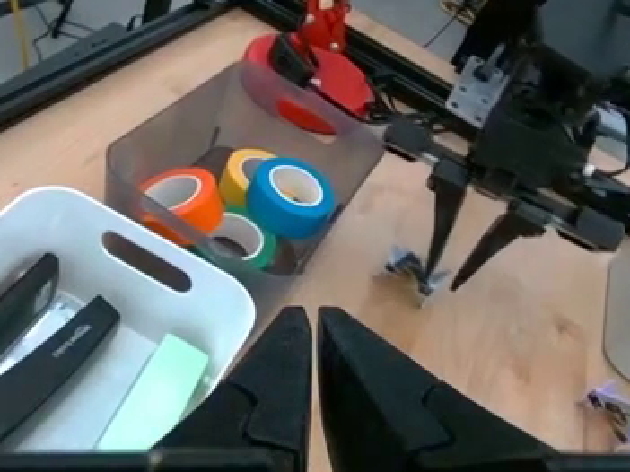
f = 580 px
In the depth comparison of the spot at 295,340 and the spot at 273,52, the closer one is the spot at 295,340.
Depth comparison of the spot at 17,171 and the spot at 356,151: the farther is the spot at 356,151.
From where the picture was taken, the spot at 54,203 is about 30.0 cm away.
